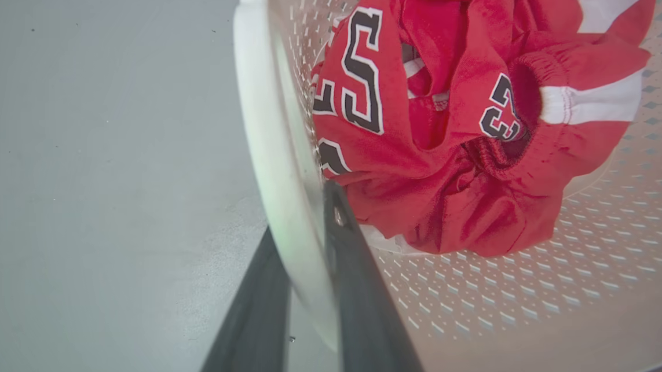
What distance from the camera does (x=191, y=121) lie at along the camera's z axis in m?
0.248

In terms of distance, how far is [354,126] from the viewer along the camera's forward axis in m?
0.192

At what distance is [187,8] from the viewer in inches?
9.44

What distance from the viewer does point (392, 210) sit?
21.0 centimetres

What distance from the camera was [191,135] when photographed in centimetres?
24.8

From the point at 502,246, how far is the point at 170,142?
0.286m

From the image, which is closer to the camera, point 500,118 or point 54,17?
point 500,118

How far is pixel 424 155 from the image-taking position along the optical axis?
0.186 metres

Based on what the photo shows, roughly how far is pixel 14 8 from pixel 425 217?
0.431 meters

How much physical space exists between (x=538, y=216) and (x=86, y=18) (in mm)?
424

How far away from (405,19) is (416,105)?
0.057 metres

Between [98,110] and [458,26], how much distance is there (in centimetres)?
31.3

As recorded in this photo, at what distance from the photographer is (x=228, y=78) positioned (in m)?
0.243

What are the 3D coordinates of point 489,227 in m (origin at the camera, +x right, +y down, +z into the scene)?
(0.118, 0.031, 0.216)

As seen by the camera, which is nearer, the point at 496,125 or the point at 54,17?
the point at 496,125

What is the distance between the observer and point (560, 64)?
181mm

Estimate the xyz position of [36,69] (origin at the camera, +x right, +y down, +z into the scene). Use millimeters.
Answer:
(-287, -113, 246)

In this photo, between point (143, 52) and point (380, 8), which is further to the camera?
point (143, 52)

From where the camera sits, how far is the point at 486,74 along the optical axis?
184 millimetres

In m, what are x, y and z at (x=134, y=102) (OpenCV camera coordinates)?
(-0.182, -0.078, 0.248)

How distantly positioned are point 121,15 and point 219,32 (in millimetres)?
97
